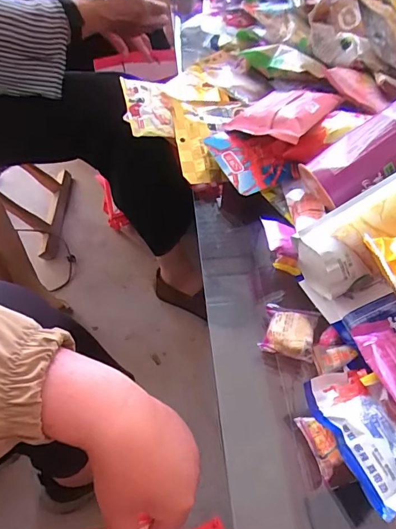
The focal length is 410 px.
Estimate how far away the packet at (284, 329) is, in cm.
40.1
